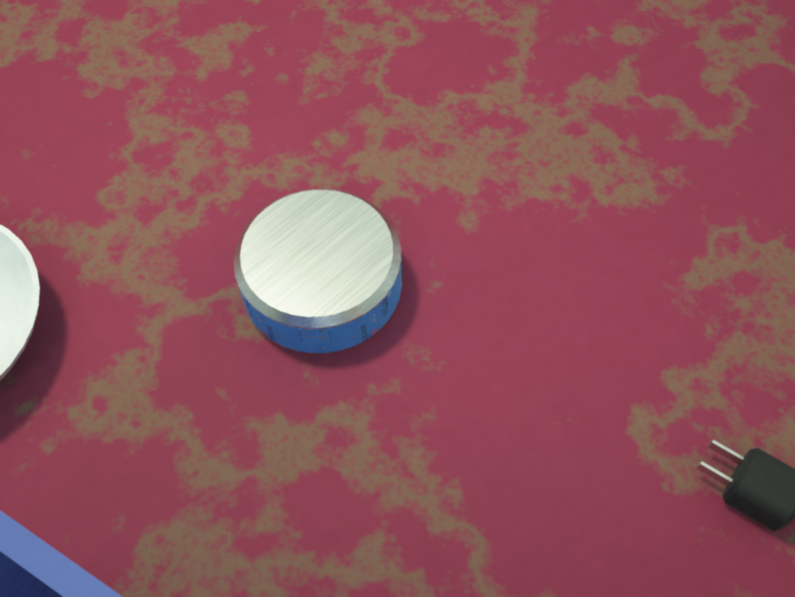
Tell me how far it is between the can at pixel (319,270) and the charger at pixel (757,486). Tell me briefly.
Answer: 22.5 cm
I want to know how far the can at pixel (319,270) is from the camera. Tell me briefly.
Answer: Somewhere near 42.8 cm.
Which is further into the scene, point (395,466) or point (400,210)? Tell me briefly.
Answer: The farther one is point (400,210).
Of point (696,301) and the charger at pixel (757,486), which lies nearer to the camera? Tell me briefly.
Answer: The nearer one is the charger at pixel (757,486).
the depth at point (530,497)? Tell me briefly.
Answer: 40.3 cm or so.
Please verify whether the lens is less than 60 cm from point (331,440). Return a boolean.
Answer: True
